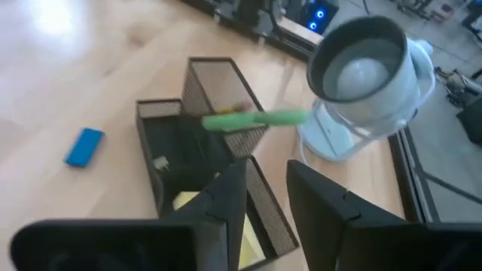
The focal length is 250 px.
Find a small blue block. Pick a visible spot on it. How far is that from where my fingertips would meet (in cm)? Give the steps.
Where the fingertips would meet: pixel (264, 175), depth ~ 10.9 cm
Small blue block: pixel (83, 150), depth ~ 25.6 cm
Ahead = object depth - fingertip depth = 25.6 - 10.9 = 14.7 cm
Right of the fingertips ~ -17.6 cm
Down from the fingertips ~ 0.0 cm
Total distance = sqrt(ahead**2 + right**2 + down**2) = sqrt(14.7**2 + (-17.6)**2 + 0.0**2) = 22.9 cm
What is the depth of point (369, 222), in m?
0.057
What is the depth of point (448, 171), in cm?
207.5
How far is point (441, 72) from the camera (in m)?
3.409
